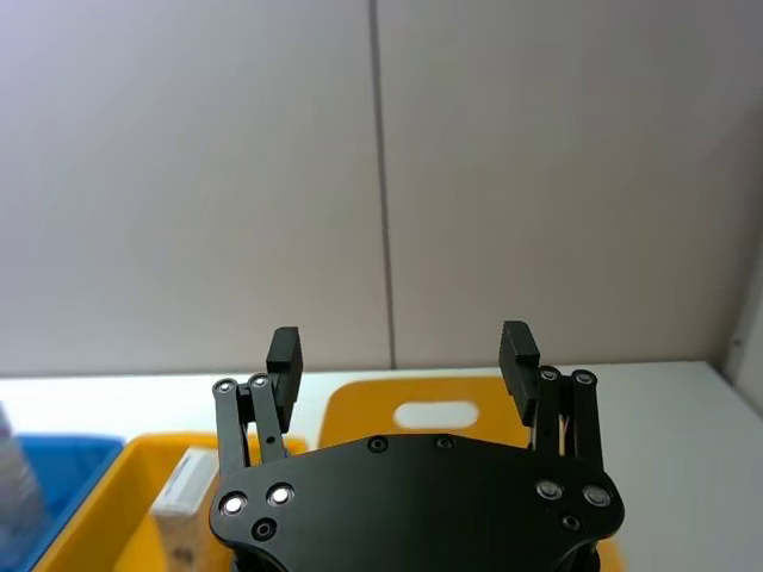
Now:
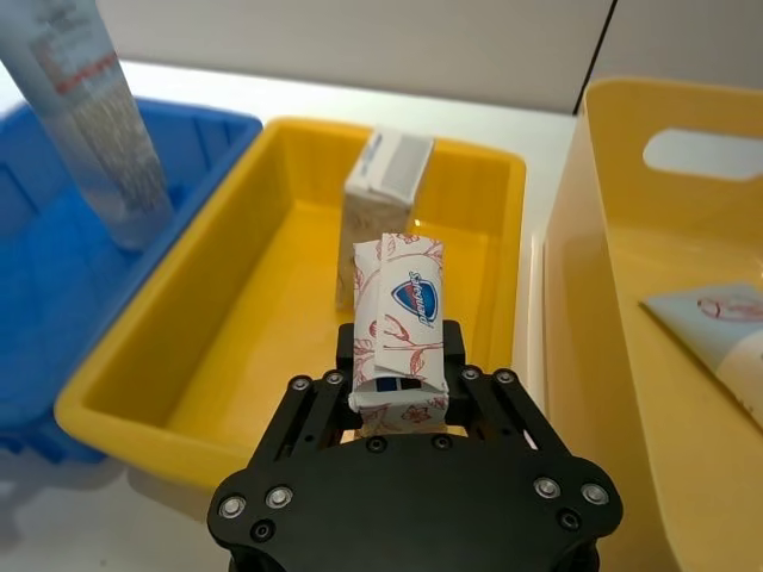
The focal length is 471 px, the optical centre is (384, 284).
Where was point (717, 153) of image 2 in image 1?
hidden
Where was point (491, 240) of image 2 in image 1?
hidden
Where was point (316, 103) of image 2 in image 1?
[193, 394]
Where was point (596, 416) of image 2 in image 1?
out of view
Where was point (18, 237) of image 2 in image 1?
out of view
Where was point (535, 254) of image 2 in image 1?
hidden
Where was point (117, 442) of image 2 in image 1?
out of view
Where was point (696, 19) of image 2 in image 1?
[447, 308]
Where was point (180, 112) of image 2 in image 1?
[64, 441]
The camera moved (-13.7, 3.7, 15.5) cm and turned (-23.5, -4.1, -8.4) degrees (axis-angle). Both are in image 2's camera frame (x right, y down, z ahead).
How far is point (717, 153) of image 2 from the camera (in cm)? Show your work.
Same point in image 1: hidden, so can't triangulate
Depth by eye ≈ 45.2 cm
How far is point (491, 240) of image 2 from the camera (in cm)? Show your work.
Same point in image 1: hidden, so can't triangulate
Depth by eye ≈ 35.4 cm
